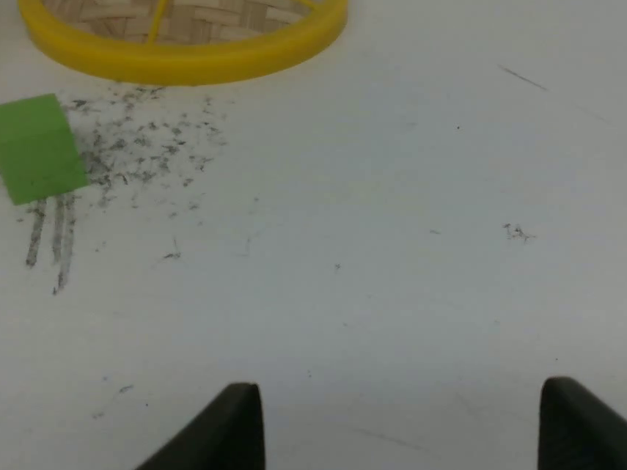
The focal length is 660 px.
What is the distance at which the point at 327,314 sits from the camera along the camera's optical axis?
276 millimetres

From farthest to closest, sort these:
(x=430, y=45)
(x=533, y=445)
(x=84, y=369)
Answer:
(x=430, y=45)
(x=84, y=369)
(x=533, y=445)

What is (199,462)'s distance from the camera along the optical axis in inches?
3.46

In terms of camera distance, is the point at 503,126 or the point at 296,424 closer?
the point at 296,424

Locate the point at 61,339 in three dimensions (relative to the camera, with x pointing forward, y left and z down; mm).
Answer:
(269, 97, 41)

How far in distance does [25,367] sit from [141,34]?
0.755 feet

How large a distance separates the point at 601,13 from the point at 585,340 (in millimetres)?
330

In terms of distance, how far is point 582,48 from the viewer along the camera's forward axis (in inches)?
17.84

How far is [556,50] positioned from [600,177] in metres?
0.144

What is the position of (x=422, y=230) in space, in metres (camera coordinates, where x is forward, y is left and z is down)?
(0.314, -0.052, -0.002)

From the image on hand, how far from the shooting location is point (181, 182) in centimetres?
34.3

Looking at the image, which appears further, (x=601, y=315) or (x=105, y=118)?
(x=105, y=118)

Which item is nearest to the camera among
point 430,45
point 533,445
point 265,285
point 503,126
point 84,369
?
point 533,445

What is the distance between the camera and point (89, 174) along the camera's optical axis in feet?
1.138

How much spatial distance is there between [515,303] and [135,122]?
0.757ft

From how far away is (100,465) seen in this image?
22.9 centimetres

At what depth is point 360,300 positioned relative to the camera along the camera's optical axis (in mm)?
282

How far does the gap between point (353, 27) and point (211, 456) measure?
423 mm

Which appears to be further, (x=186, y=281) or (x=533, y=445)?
(x=186, y=281)

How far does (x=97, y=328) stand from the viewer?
0.273 m

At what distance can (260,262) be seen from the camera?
30.0 centimetres

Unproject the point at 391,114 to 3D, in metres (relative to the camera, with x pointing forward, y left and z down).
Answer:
(0.390, -0.046, -0.071)

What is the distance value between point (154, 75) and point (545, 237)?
245 millimetres
